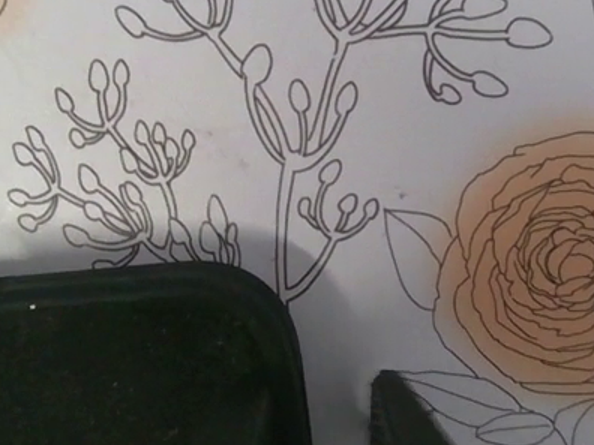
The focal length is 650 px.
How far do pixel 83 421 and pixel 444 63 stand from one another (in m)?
0.077

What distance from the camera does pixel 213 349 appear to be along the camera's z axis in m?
0.098

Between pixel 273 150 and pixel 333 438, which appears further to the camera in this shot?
pixel 273 150

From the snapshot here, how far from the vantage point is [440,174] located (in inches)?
3.55

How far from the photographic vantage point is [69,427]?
10.4cm

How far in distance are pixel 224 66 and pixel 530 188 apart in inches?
1.83

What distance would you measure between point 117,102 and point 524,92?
5.8cm

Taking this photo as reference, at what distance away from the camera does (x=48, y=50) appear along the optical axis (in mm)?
95

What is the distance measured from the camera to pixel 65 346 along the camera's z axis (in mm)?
101

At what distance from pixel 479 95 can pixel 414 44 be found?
0.037 feet

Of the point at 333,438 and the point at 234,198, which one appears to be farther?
the point at 234,198

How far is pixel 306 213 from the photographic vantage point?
9.4cm

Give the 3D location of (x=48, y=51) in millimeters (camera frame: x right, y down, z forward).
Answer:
(-37, -25, 95)

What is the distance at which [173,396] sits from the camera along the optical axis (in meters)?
0.100

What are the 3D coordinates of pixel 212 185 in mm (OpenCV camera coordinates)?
(-12, -6, 95)

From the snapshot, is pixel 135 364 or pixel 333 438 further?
pixel 135 364

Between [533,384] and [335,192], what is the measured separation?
0.040 metres

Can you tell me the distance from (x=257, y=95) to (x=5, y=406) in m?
0.064

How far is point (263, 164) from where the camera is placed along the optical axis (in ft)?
0.307

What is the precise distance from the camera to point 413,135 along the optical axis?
0.294ft

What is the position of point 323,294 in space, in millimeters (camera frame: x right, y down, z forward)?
(4, 11, 96)
